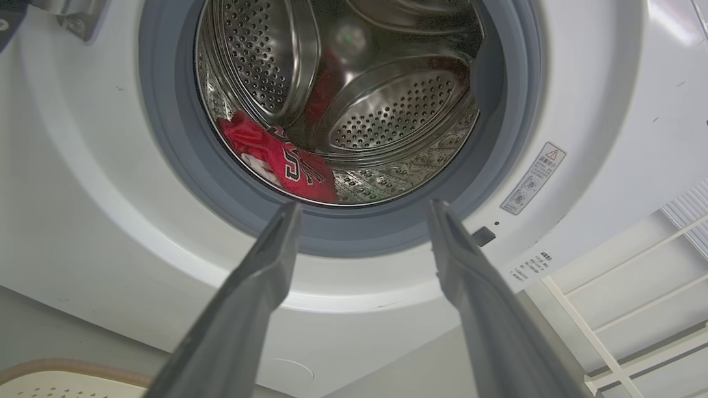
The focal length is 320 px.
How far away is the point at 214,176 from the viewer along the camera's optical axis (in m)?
0.329

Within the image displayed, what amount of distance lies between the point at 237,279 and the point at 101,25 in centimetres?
27.2

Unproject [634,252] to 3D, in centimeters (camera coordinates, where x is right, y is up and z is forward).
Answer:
(177.7, -34.0, 190.0)

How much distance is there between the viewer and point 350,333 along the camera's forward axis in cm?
44.1

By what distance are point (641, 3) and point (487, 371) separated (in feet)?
0.928

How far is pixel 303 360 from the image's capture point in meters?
0.488

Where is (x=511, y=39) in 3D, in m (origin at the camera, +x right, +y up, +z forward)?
(0.120, 0.122, 0.233)

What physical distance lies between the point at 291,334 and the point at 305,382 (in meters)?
0.147

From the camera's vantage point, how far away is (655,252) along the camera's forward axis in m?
1.843

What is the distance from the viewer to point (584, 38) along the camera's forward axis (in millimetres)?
231

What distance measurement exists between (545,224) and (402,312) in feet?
0.658

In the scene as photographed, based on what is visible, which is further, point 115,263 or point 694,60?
point 115,263

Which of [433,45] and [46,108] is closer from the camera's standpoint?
[46,108]

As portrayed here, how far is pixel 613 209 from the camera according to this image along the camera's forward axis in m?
0.307

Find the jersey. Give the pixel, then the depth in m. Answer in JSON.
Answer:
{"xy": [279, 157], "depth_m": 0.458}

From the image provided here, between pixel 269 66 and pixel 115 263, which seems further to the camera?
pixel 269 66

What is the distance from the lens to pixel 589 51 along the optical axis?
236mm

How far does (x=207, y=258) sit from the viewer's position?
0.382 meters
